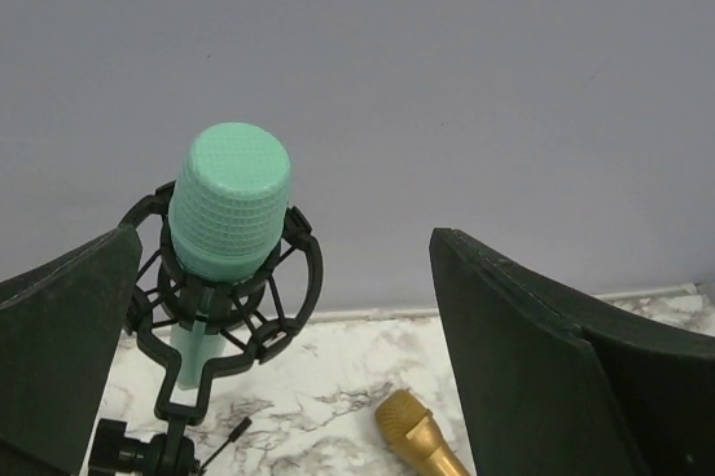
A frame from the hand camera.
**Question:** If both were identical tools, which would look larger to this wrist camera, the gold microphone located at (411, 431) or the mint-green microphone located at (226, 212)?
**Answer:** The mint-green microphone

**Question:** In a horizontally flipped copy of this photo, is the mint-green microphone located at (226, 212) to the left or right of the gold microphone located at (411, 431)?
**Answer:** Right

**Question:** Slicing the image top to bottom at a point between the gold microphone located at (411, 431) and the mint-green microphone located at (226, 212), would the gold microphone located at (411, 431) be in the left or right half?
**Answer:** Right

